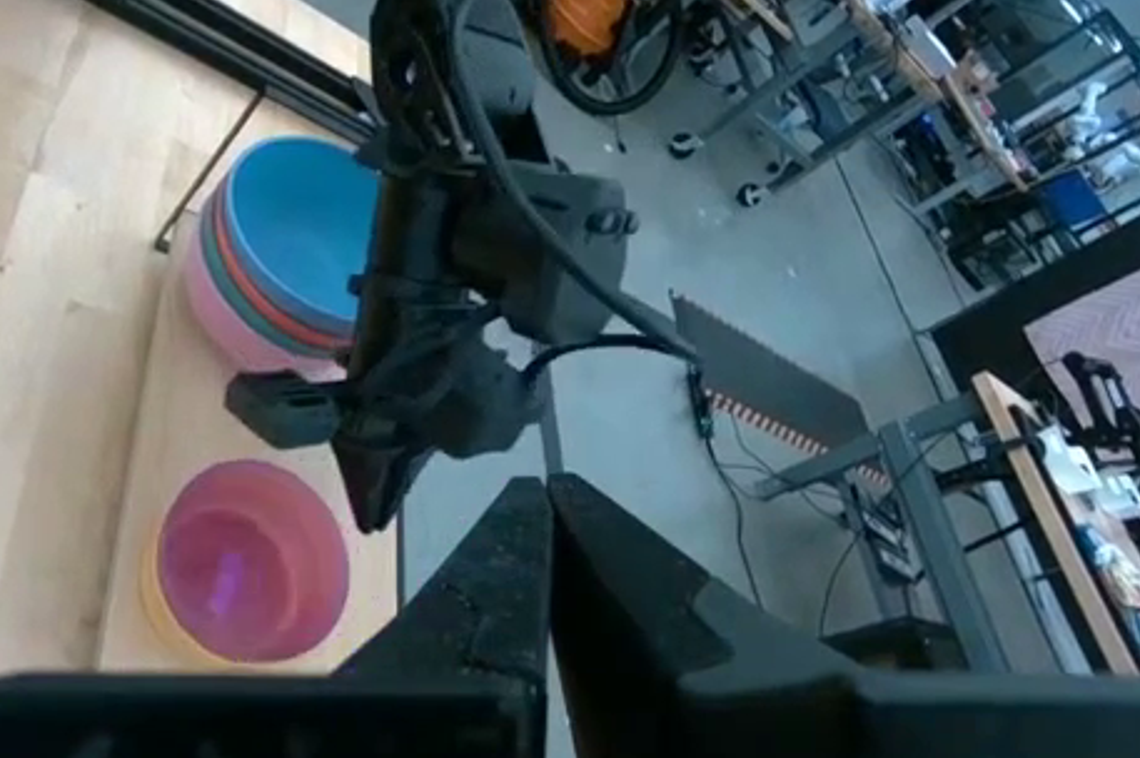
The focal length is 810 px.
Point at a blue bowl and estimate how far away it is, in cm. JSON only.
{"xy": [298, 190], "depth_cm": 56.2}
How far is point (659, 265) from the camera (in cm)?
311.2
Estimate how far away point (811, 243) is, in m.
4.451
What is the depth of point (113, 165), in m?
0.638
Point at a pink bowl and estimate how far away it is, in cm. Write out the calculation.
Pixel: (253, 567)
Edge pixels: (158, 561), (347, 561)
Span in the image = 347 - 158 = 189 px
Real span: about 10.8 cm
Distance from the camera = focal length * real span / span in the image = 810 * 10.8 / 189 = 46.3 cm
